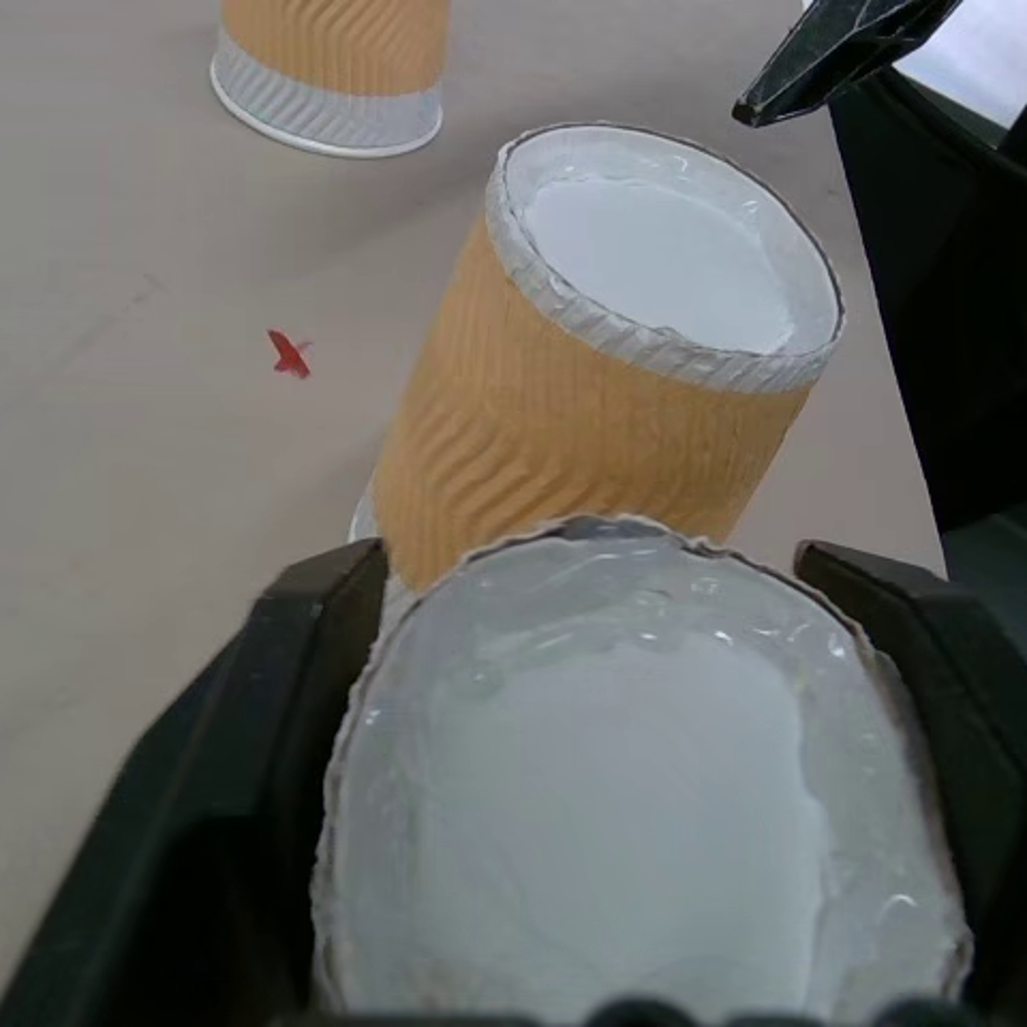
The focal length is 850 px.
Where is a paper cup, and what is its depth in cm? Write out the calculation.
Pixel: (332, 75)
Endpoints: (212, 79), (439, 79)
Apparent span = 439 - 212 = 227 px
Real span: about 6.7 cm
Distance = focal length * real span / apparent span = 850 * 6.7 / 227 = 25.1 cm
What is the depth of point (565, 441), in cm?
10.5
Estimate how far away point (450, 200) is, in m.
0.25
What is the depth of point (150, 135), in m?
0.23
